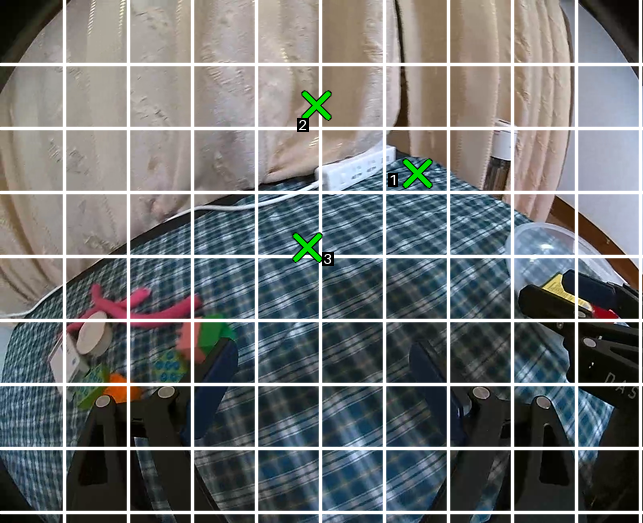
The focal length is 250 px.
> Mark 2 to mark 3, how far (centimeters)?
Roughly 29.2 cm.
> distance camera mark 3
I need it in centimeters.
Roughly 29.7 cm.
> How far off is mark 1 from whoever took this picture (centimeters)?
Somewhere near 43.1 cm.
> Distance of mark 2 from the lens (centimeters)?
Roughly 38.4 cm.
